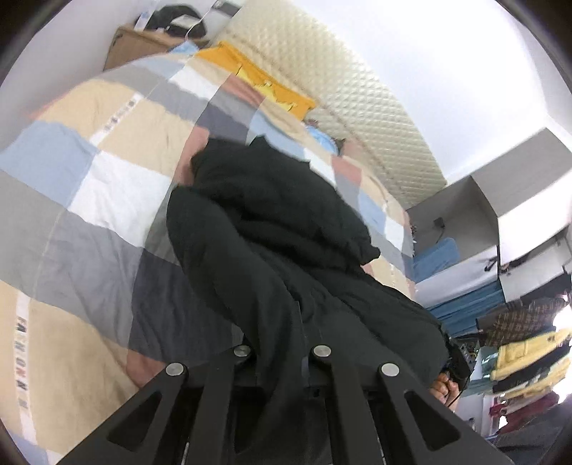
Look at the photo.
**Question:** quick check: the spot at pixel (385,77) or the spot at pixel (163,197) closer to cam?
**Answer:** spot at pixel (163,197)

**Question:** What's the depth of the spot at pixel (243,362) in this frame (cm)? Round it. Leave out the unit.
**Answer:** 8

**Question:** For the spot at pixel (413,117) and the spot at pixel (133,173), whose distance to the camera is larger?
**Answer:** spot at pixel (413,117)

